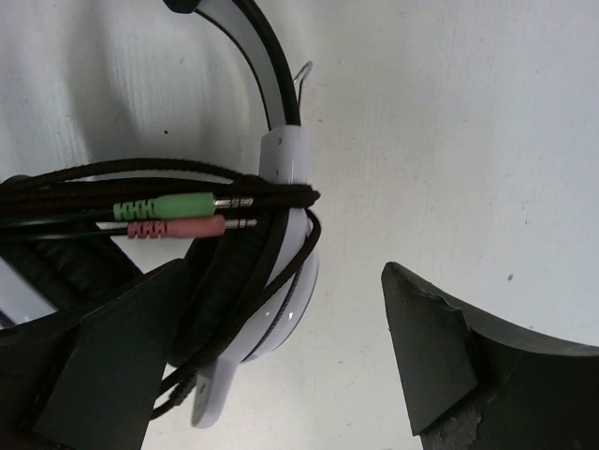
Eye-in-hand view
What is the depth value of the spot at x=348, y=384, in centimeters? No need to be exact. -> around 35 cm
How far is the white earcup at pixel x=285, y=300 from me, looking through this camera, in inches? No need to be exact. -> around 6 in
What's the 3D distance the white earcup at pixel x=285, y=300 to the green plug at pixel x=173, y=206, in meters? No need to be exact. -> around 0.06 m
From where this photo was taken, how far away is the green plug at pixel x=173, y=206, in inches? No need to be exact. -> around 6 in
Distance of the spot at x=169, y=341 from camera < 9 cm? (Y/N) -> N
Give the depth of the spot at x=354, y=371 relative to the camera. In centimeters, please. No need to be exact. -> around 35 cm
